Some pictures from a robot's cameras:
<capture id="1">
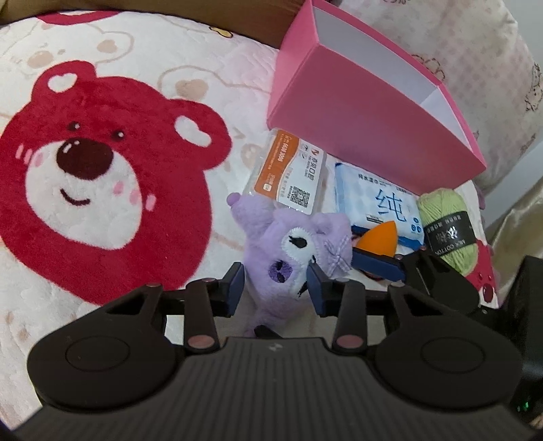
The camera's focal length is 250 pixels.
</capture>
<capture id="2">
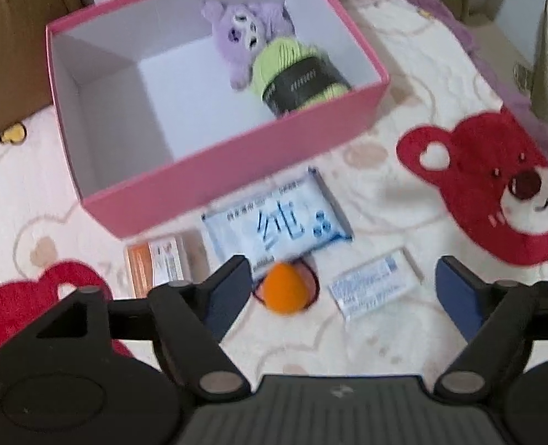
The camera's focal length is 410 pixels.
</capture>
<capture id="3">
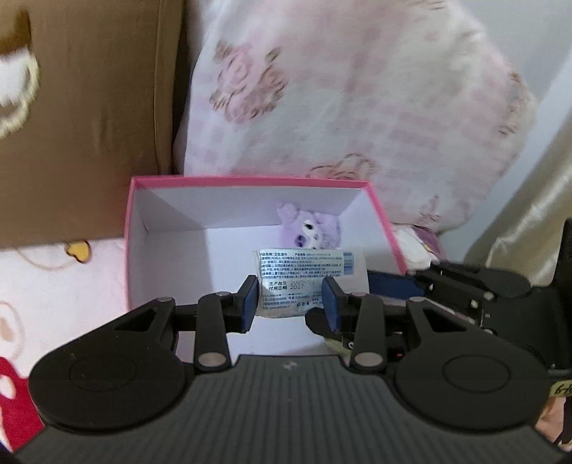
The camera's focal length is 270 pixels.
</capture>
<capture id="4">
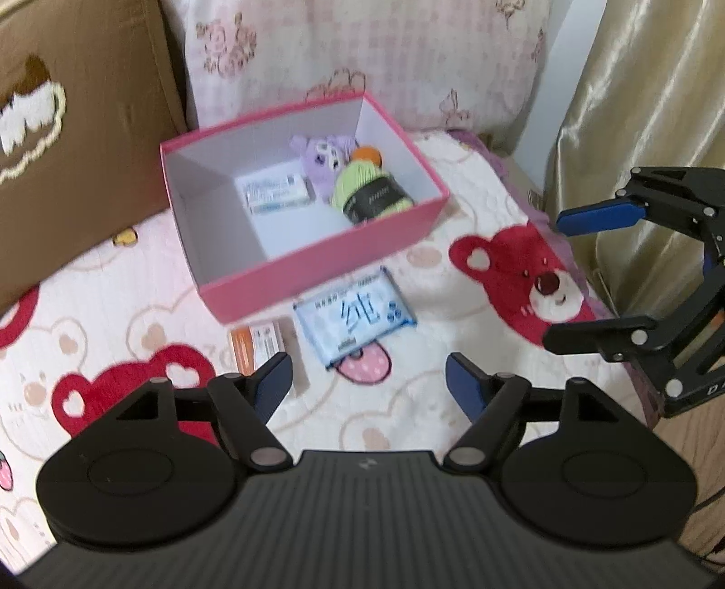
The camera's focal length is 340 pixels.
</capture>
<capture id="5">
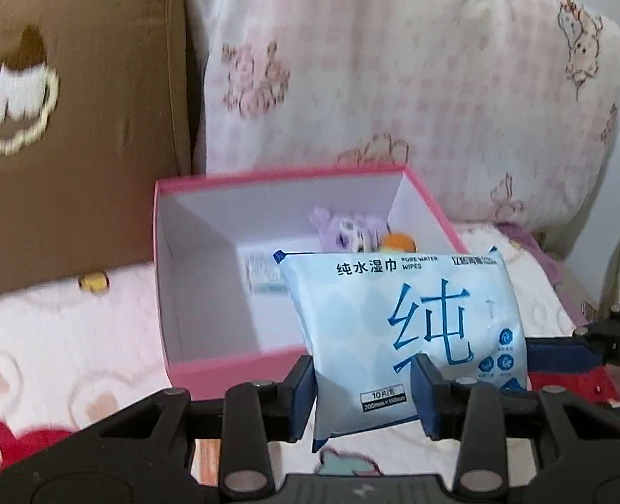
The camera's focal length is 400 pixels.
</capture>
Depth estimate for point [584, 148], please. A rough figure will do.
about 51 cm
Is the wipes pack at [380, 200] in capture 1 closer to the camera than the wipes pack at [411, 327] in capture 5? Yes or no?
no
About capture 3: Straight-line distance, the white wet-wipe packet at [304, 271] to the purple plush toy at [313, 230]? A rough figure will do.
about 21 cm
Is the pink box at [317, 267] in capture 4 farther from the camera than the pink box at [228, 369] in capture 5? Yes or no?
yes
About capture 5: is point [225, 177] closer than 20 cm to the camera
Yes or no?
no
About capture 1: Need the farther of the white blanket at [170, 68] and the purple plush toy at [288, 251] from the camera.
the white blanket
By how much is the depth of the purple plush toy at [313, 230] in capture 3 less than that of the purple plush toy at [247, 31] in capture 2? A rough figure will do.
7 cm
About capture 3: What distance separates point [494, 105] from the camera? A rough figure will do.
about 29 cm
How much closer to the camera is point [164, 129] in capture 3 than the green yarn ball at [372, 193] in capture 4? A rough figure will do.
16 cm
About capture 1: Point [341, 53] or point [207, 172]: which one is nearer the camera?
point [207, 172]
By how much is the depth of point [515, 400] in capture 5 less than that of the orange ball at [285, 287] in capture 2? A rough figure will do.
28 cm
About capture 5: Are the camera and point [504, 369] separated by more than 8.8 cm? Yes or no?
yes
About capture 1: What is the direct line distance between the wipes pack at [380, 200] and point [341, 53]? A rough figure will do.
about 26 cm
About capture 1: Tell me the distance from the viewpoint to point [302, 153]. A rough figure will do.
about 23 cm
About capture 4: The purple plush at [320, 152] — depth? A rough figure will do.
about 44 cm
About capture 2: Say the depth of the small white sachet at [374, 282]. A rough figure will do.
about 38 cm
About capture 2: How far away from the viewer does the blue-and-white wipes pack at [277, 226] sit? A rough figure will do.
about 40 cm
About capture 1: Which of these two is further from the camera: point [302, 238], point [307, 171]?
point [307, 171]
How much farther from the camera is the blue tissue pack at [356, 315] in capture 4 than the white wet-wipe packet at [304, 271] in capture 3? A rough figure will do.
24 cm
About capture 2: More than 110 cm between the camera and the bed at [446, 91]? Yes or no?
no
